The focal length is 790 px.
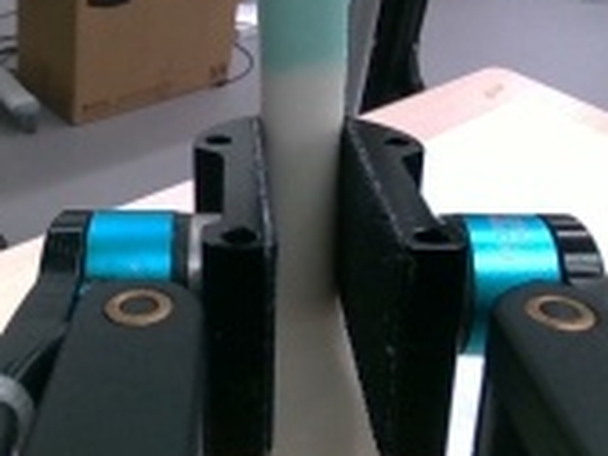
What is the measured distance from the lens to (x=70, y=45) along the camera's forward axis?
5.789 ft

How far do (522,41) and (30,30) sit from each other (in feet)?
5.611

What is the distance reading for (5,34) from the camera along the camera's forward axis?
87.17 inches

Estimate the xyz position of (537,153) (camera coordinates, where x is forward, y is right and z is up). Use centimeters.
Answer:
(75.7, 21.6, 7.1)

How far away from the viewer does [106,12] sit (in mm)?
1760

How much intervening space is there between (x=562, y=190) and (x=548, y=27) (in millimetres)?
2449

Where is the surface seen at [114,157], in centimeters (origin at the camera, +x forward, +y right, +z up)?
(178.8, -44.3, 16.4)

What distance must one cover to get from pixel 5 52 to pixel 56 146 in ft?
1.701

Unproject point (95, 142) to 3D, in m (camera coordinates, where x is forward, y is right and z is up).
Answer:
(1.832, -0.499, 0.203)

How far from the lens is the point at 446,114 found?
2.677 ft

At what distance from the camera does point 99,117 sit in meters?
1.905

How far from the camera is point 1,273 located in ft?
1.664

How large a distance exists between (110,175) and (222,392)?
5.620 ft

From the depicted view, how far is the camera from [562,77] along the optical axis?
2560 millimetres

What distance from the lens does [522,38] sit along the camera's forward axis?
281.6 centimetres

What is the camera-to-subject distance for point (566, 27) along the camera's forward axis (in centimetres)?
297.6
